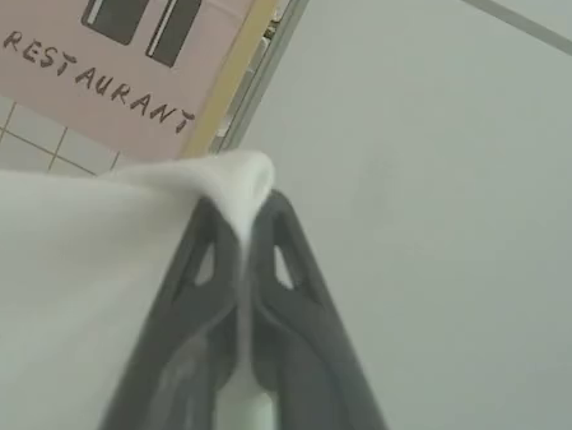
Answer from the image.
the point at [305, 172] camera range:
0.738 metres
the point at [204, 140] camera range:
0.537 metres
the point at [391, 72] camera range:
0.713 metres
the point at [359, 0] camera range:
0.689 metres
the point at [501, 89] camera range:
0.728 metres
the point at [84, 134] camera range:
0.529 metres
